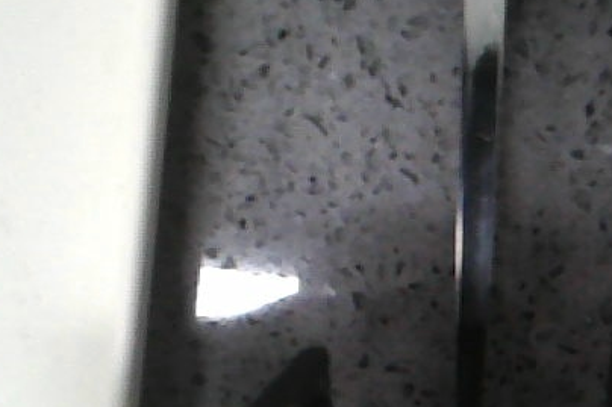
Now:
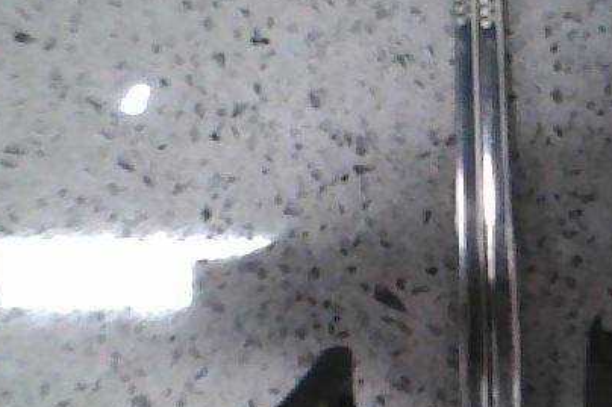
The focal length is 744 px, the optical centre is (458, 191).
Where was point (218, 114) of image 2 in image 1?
out of view
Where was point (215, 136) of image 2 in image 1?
out of view
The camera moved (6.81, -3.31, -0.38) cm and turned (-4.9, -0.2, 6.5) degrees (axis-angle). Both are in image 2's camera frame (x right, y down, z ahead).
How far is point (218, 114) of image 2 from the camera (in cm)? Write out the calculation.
Same point in image 1: out of view, so can't triangulate
Depth by eye ≈ 13.2 cm
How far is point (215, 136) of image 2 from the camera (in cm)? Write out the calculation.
Same point in image 1: out of view, so can't triangulate
Depth by eye ≈ 13.3 cm
